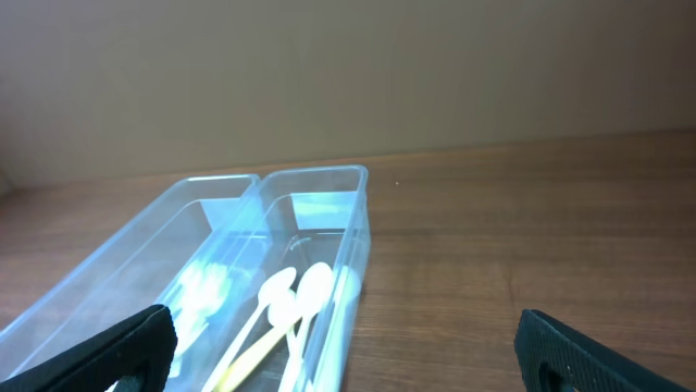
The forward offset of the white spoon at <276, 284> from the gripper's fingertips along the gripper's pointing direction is 25.5 cm.
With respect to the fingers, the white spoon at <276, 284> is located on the left.
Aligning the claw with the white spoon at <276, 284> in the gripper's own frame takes 8.0 cm to the left and 19.2 cm down.
